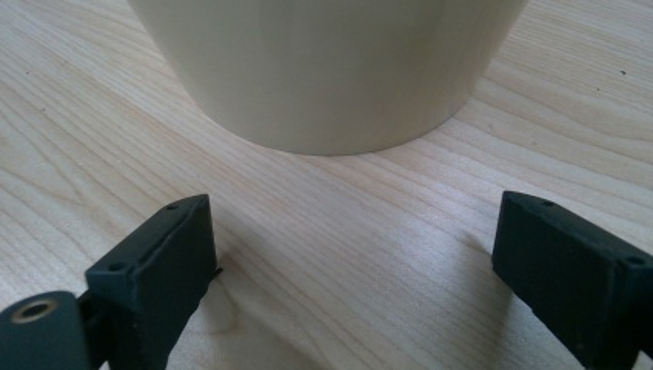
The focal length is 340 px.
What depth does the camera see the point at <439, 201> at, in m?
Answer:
Roughly 0.111 m from the viewpoint.
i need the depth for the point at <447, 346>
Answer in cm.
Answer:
Depth: 9.0 cm.
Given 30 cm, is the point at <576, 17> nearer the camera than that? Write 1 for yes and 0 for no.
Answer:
1
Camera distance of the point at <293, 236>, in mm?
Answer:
It's roughly 105 mm from the lens.
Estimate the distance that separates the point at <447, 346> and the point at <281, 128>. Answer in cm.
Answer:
Looks like 8.0 cm.
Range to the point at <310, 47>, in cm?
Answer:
I'd say 7.7 cm.
